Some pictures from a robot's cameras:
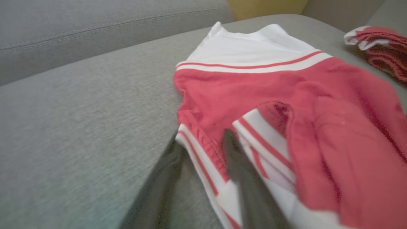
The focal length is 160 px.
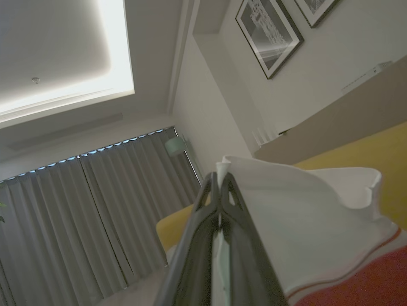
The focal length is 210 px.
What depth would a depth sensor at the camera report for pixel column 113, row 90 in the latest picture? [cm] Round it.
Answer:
265 cm
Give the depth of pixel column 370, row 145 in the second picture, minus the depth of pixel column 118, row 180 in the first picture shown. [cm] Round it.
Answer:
56 cm
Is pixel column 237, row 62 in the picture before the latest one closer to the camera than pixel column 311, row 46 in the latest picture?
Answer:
yes
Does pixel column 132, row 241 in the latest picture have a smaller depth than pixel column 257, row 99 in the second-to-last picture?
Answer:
no
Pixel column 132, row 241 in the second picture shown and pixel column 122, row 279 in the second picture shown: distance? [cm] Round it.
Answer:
50 cm
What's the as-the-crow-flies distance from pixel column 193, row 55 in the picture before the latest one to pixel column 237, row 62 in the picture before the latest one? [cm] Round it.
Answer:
5 cm
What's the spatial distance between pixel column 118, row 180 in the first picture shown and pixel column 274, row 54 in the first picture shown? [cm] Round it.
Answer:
18 cm
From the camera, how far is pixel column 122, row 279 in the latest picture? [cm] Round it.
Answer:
278 cm
